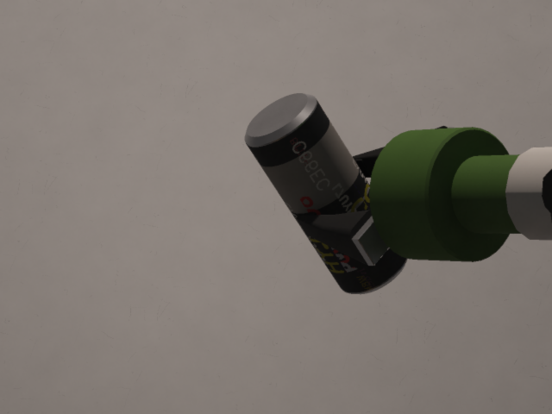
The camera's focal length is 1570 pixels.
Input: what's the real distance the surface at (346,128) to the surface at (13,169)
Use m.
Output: 0.47 meters
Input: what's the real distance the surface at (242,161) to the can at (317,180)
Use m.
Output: 1.19 meters
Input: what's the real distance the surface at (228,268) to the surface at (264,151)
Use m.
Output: 1.12 meters
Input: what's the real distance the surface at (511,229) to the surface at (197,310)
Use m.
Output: 1.21 meters
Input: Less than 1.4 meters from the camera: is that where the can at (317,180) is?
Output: yes
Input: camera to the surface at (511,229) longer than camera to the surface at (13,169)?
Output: no
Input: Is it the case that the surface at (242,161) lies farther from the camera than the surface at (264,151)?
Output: yes
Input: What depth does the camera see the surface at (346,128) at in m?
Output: 2.21 meters
